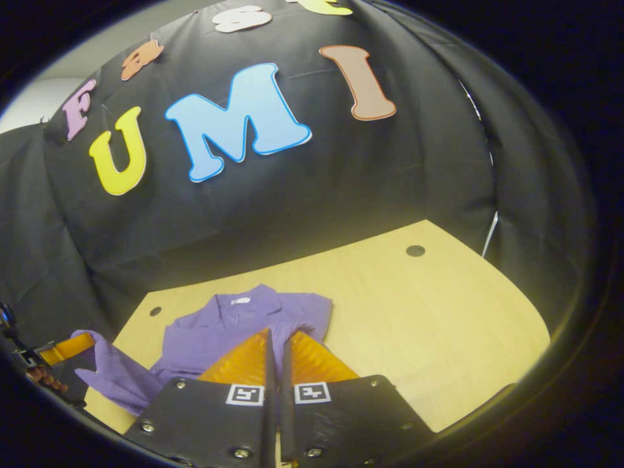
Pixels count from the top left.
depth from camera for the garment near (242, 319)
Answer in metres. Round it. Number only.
0.41
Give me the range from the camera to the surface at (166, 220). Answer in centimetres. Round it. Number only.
50
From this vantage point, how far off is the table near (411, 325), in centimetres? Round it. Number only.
31
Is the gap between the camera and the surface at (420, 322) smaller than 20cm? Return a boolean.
False
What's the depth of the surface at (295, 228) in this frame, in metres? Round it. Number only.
0.56
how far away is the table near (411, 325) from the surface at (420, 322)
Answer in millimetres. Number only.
17
